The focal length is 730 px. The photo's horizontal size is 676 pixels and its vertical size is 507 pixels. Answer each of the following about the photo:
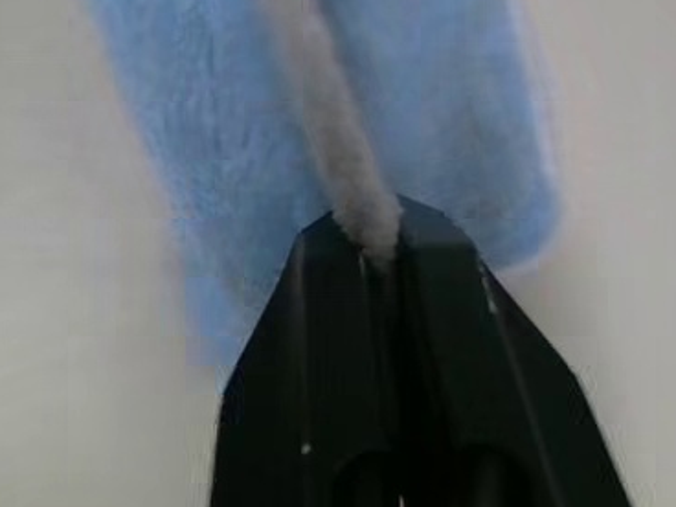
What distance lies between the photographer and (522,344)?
0.228 feet

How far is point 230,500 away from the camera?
6.1 cm

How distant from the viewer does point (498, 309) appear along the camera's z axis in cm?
7.1

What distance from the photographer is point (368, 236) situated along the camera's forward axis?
8.2 centimetres

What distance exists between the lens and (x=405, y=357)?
2.80 inches

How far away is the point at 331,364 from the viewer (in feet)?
0.216

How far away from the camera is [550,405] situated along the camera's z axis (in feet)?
0.215
